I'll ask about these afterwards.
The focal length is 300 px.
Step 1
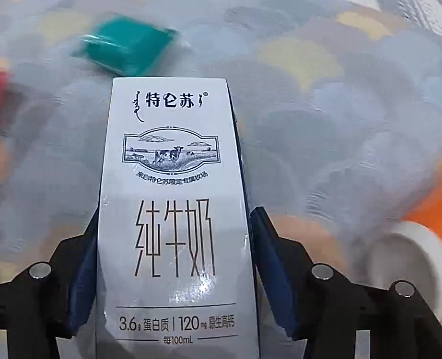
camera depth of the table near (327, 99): 176mm
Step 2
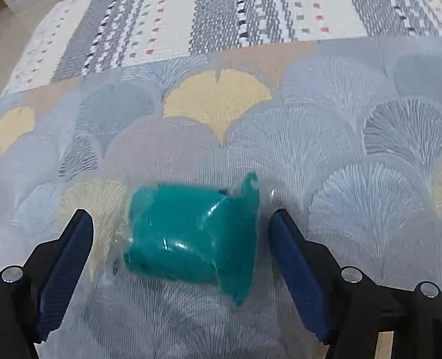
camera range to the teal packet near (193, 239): 102mm
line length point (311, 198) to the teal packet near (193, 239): 55mm
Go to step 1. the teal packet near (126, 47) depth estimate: 154mm
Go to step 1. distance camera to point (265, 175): 154mm
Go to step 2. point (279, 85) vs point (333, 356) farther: point (279, 85)
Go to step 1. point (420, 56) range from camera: 201mm
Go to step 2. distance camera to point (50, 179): 155mm
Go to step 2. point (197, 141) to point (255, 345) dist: 99mm
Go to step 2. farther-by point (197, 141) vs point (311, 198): 21mm
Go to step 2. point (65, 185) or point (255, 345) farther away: point (65, 185)
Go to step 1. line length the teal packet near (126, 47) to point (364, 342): 210mm
